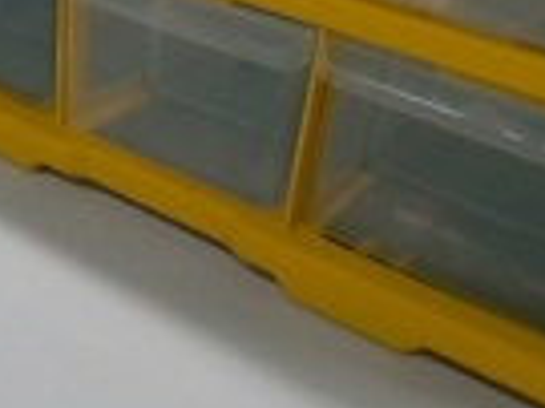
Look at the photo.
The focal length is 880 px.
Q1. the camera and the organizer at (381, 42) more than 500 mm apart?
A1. No.

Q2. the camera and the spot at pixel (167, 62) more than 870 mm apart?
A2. No.

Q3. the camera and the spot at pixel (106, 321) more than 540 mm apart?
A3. No.

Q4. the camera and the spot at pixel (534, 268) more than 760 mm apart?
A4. No.

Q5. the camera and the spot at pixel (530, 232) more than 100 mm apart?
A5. Yes.

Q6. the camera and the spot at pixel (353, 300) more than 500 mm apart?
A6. No.

